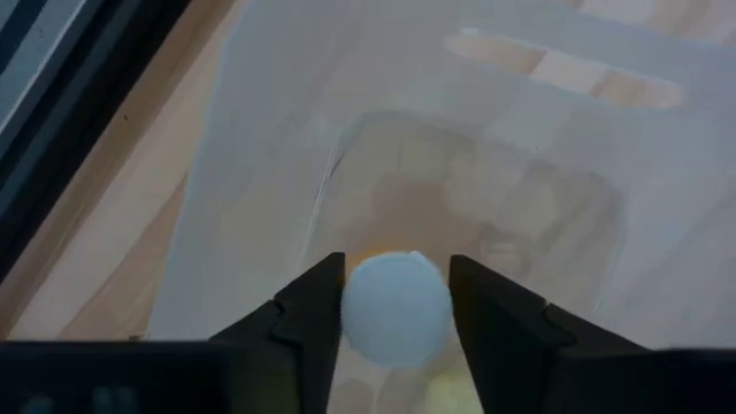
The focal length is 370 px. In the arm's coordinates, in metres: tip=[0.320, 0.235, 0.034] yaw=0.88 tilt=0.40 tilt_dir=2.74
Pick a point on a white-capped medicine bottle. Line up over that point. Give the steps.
White-capped medicine bottle: at (397, 308)
Going straight down, the gripper lands at: (405, 275)
Gap right in the image ~ -0.001 m
Gap up in the image ~ -0.005 m
Image right, in the arm's axes = (cos(yaw), sin(yaw)) = (cos(0.88), sin(0.88)) = (0.637, 0.771)
Image up, in the arm's axes = (-sin(yaw), cos(yaw)) = (-0.771, 0.637)
Move = gap right * image right + gap up * image up = -0.001 * (0.637, 0.771) + (-0.005) * (-0.771, 0.637) = (0.003, -0.004) m
New position = tip + move = (0.320, 0.235) + (0.003, -0.004) = (0.323, 0.231) m
Length of the move = sqrt(0.003**2 + (-0.004)**2) = 0.005 m
Lined up before moving (within 0.02 m)? 0.005 < 0.02, so yes
